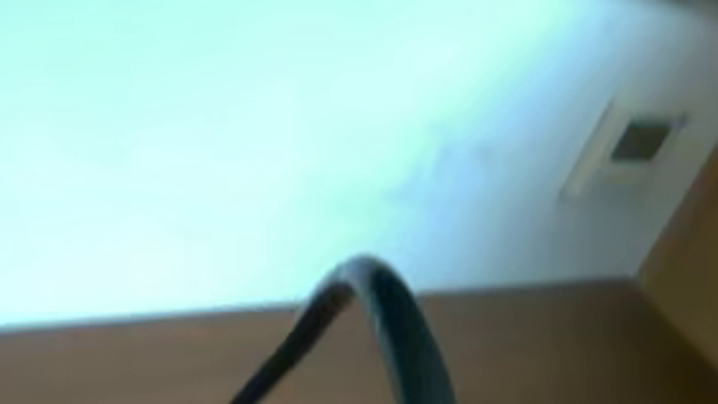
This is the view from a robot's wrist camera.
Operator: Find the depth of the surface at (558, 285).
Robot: Around 1033 mm.
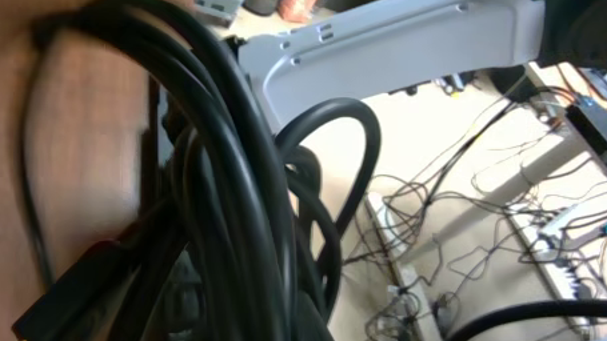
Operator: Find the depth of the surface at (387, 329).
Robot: Around 1515 mm.
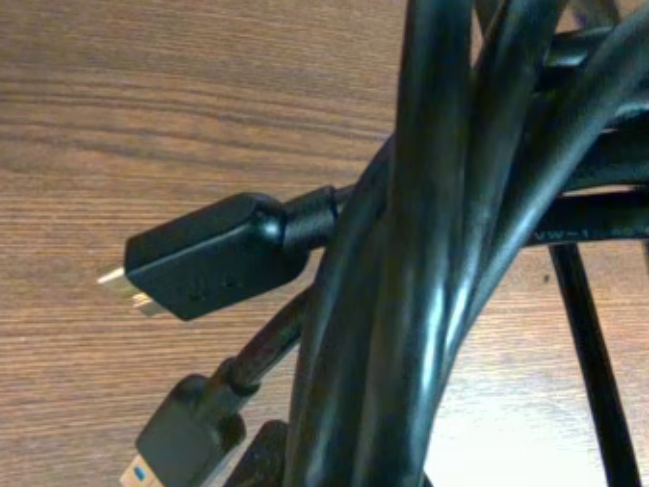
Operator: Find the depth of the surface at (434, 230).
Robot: Around 63 mm.
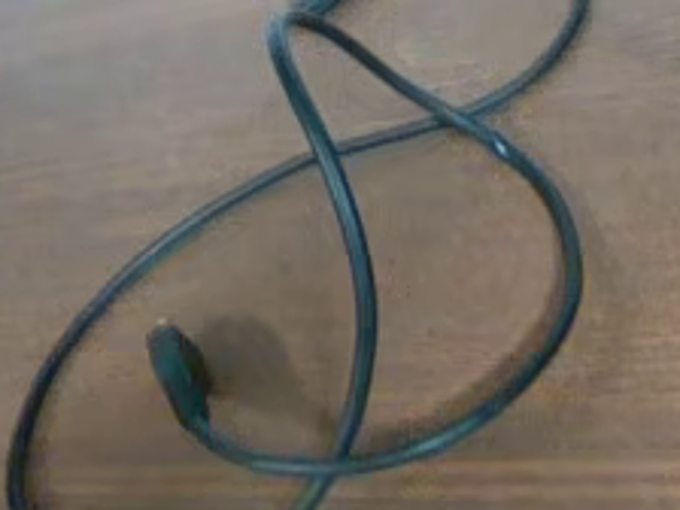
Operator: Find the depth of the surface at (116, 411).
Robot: Around 349 mm.
